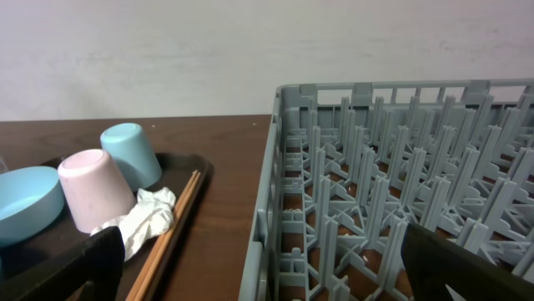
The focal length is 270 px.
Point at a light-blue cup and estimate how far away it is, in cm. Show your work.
Position in the image: (125, 142)
Edge pixels: (115, 125), (149, 185)
Apparent size = sqrt((149 - 115)^2 + (185 - 125)^2) = 69 px
Physical size ≈ 9.9 cm
Distance from the camera = focal length * physical size / apparent size = 270 * 9.9 / 69 = 38.7 cm
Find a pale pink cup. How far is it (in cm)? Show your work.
Position in the image: (98, 196)
Edge pixels: (76, 153), (109, 219)
Apparent size = sqrt((109 - 76)^2 + (219 - 153)^2) = 74 px
Physical size ≈ 8.8 cm
Distance from the camera = focal length * physical size / apparent size = 270 * 8.8 / 74 = 32.1 cm
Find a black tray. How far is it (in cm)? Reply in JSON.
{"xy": [22, 255], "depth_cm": 30.5}
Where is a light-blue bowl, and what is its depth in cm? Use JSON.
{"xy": [36, 204], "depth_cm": 31.2}
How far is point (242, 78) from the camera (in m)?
0.58
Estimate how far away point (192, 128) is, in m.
0.58
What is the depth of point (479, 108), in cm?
44.1
